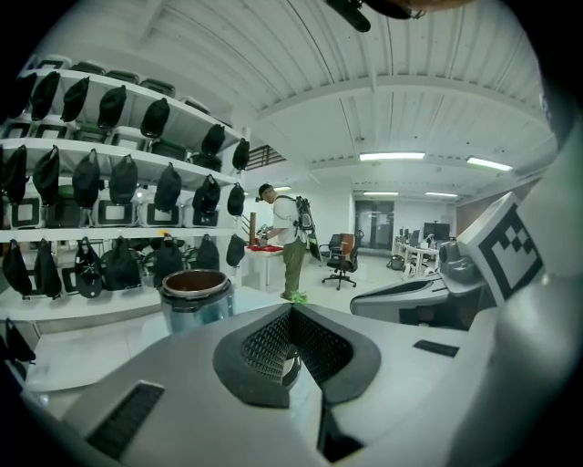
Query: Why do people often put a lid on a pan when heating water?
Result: A lid keeps the heat in, so the water boils sooner.
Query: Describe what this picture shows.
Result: A wide-angle view from a gripper shows a bright white room with shelves hung with drawstring bags on the left, a round metal pot nearby, and a person wearing a backpack standing at a table, with an office chair and desks behind.
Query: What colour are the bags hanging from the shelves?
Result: Black
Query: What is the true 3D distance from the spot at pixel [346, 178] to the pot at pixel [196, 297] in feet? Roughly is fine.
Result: approximately 15 ft
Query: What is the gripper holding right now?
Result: Nothing
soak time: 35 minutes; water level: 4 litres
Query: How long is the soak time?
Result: 35 minutes
